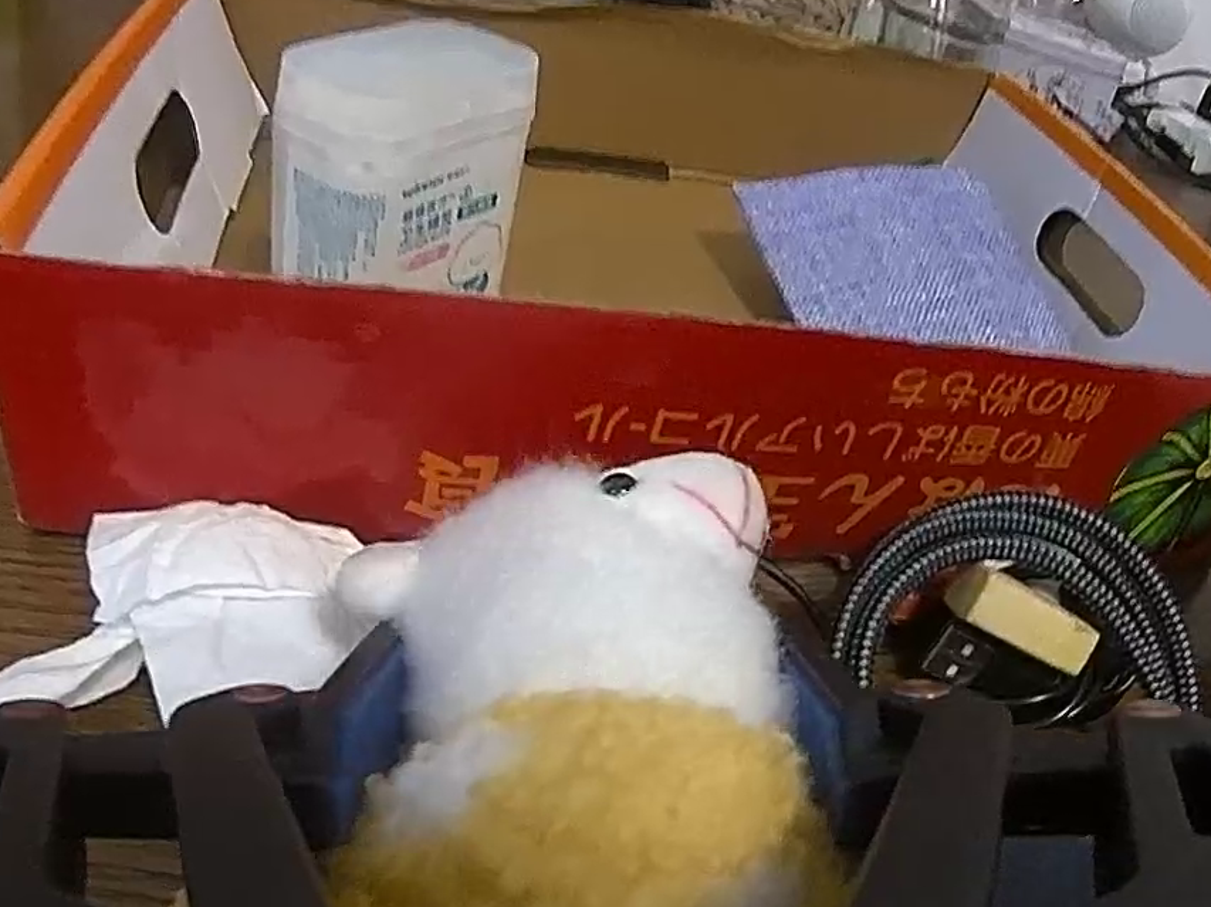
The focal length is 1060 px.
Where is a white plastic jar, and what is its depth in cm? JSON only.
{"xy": [398, 159], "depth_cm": 23.7}
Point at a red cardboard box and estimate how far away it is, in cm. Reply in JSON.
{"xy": [462, 400], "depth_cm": 19.7}
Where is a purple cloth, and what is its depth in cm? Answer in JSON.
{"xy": [902, 259], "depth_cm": 32.7}
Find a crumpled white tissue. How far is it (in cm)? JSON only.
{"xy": [192, 613], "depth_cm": 17.3}
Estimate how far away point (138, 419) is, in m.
0.19
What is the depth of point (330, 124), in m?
0.23
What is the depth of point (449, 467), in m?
0.21
